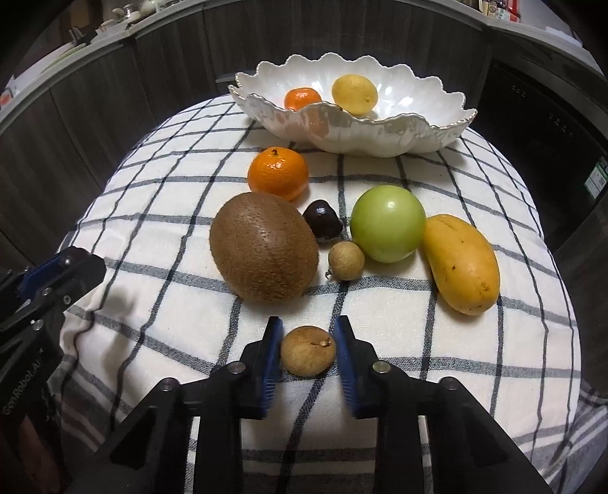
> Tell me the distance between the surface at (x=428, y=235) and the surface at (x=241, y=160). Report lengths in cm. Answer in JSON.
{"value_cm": 18.6}
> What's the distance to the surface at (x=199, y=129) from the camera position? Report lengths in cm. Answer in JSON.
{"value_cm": 26.7}
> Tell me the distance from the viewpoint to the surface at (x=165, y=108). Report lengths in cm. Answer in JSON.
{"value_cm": 75.6}
